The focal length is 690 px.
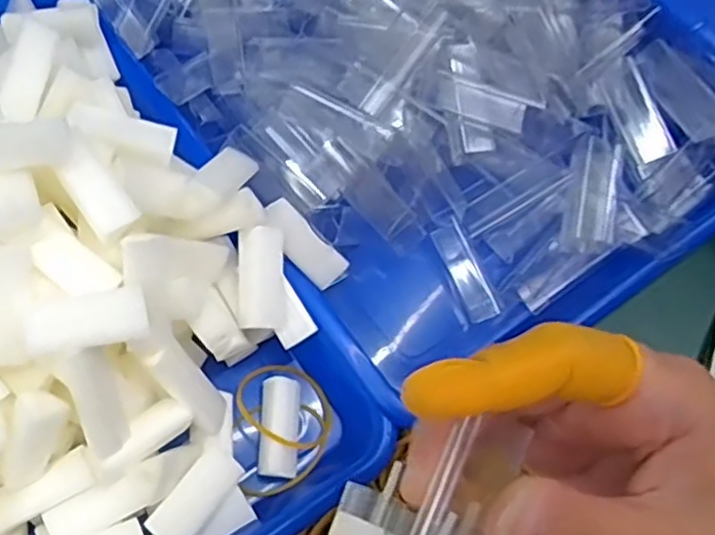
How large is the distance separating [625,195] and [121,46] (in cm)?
27.2

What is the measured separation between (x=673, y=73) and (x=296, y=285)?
0.235 meters

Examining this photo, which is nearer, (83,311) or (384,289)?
(83,311)

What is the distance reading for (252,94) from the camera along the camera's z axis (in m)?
0.381

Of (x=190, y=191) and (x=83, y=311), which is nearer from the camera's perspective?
(x=83, y=311)

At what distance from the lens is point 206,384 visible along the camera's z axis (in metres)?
0.297

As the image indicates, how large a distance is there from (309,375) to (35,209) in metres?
0.158

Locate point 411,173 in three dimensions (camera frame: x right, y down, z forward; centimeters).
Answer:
(2.3, -4.6, 37.1)

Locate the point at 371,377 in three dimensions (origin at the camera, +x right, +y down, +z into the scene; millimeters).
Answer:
(4, 51, 323)

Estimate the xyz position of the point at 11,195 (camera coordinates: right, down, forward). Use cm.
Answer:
(-12.8, -2.7, 23.9)

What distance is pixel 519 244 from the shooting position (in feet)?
1.268

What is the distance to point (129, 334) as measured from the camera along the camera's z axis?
0.244 m

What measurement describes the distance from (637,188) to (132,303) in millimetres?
276

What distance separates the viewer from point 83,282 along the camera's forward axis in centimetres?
25.4

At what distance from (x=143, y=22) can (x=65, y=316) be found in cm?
21.8

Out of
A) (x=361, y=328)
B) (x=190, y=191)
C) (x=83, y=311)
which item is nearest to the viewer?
(x=83, y=311)

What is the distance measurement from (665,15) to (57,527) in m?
0.399

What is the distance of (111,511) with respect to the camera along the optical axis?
0.272 meters

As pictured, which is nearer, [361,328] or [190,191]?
[190,191]

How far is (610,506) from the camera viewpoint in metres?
0.193

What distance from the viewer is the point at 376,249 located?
1.225ft

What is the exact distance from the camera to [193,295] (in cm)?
28.0

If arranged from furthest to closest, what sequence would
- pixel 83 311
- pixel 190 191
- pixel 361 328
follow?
1. pixel 361 328
2. pixel 190 191
3. pixel 83 311
